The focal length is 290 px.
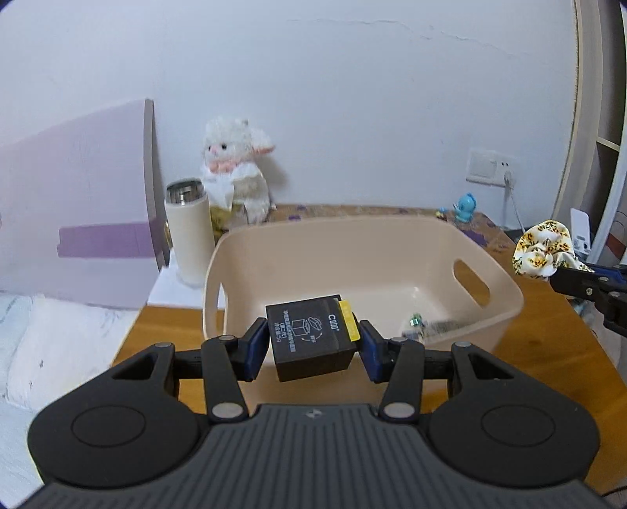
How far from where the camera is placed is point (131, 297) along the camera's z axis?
26.85 inches

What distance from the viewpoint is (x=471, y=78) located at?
1.774 feet

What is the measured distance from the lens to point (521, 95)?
54.8cm

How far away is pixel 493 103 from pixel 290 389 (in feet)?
2.539

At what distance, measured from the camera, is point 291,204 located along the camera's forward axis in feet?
2.319

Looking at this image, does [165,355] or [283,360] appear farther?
[283,360]

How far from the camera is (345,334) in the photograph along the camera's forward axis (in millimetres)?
130

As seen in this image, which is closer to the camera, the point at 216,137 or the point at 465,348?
the point at 465,348

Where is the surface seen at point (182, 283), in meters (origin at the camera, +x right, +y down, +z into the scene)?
(-0.209, 0.046, 0.427)

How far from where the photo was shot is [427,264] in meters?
0.400

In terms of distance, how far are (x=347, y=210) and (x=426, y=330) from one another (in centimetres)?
39.9

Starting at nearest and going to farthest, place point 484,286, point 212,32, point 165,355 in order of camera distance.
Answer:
point 165,355 < point 484,286 < point 212,32

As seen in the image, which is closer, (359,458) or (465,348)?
(359,458)

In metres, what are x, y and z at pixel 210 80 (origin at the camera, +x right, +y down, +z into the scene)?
(-0.233, -0.390, 0.542)

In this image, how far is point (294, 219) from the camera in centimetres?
63.7

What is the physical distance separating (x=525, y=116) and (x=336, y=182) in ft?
1.892

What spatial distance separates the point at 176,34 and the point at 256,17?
0.190m

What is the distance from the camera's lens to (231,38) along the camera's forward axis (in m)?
0.492

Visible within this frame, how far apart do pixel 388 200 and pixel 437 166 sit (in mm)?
157

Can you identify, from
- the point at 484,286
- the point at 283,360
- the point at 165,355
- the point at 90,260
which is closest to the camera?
the point at 165,355

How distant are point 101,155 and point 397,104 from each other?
718mm

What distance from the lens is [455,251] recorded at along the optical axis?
35.1 cm

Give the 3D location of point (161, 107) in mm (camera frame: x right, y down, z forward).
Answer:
(-364, -350, 562)
